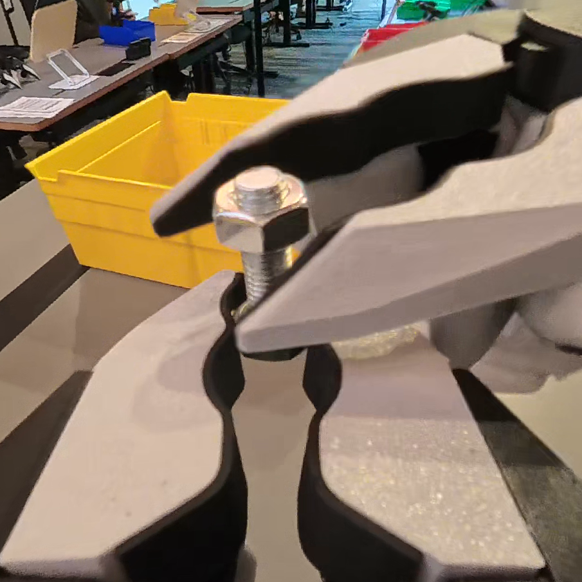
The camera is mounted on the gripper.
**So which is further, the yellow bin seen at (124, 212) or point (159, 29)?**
point (159, 29)

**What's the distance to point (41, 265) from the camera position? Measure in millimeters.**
~492 mm

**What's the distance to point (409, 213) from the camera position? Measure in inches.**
~3.5 in

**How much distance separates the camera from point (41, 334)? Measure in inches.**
~16.1 in

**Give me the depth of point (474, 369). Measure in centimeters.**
~16.6 cm

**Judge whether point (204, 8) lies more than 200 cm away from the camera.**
yes

